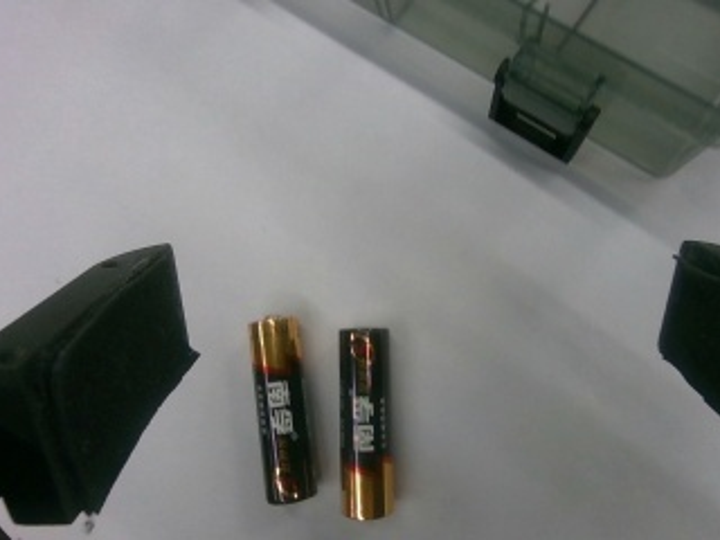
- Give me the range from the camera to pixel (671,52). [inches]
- Somewhere near 5.4 in.
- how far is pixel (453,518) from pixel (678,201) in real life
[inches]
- Somewhere around 4.3 in.
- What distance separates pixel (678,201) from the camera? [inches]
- Estimated at 5.2 in.
